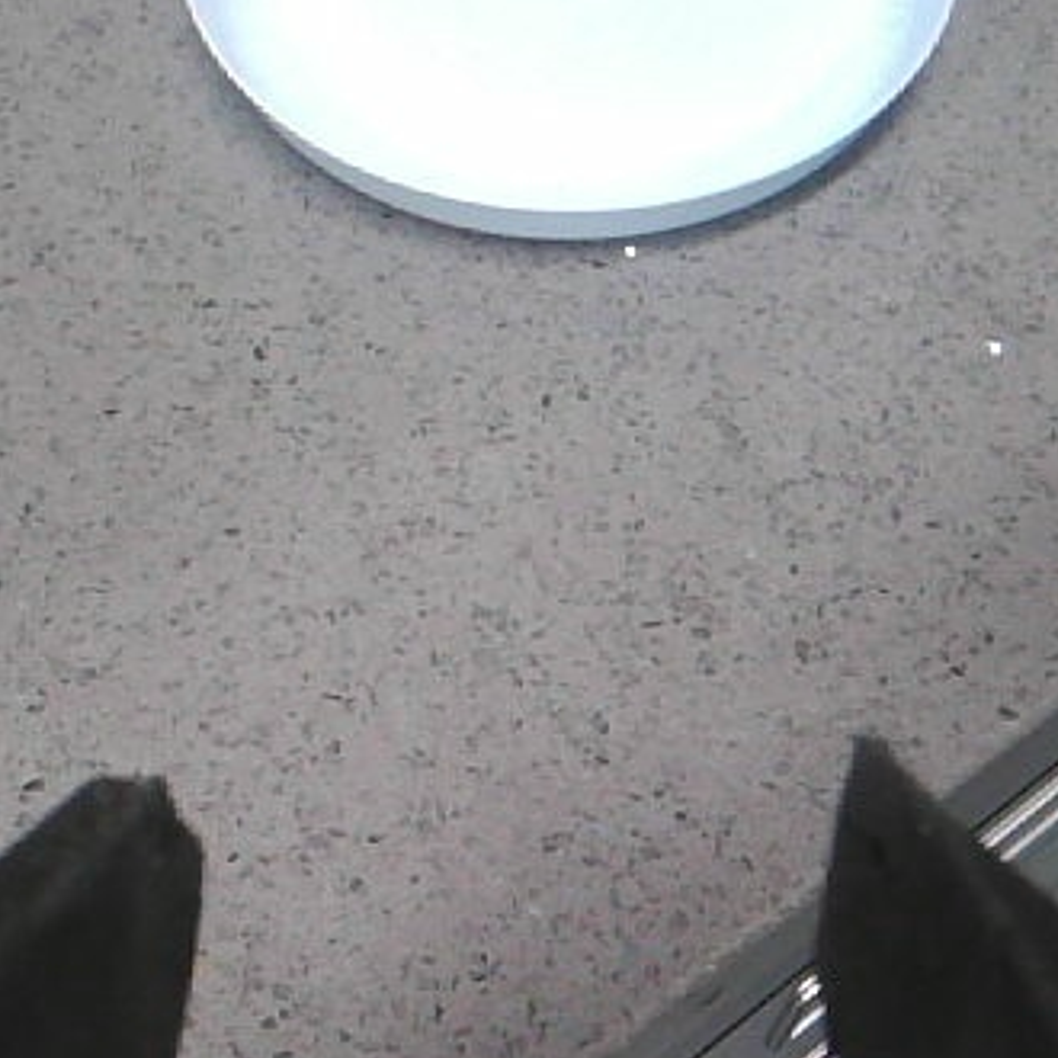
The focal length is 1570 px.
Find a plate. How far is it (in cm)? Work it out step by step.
Pixel: (524, 36)
Edges: (203, 36), (937, 36)
Size in the image = 937 - 203 = 734 px
True size: about 16.7 cm
Distance from the camera = focal length * true size / size in the image = 1570 * 16.7 / 734 = 35.7 cm
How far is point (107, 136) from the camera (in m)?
0.367
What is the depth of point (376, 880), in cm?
27.4
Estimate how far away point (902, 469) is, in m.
0.318
